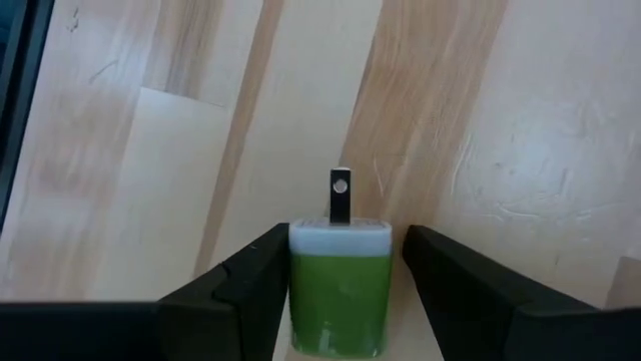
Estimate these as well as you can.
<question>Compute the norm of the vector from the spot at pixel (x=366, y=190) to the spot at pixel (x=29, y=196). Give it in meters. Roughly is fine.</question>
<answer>0.13 m</answer>
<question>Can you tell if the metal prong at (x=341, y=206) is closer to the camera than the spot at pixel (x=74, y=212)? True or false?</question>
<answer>true</answer>
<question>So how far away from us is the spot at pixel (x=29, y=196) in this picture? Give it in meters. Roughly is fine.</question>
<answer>Looks like 0.12 m.</answer>
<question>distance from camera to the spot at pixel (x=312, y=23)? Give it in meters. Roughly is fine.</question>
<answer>Estimated at 0.10 m.</answer>
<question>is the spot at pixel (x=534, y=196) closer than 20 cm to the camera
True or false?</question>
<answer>true</answer>
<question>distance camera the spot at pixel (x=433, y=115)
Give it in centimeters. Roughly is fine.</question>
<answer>I'd estimate 9 cm.</answer>
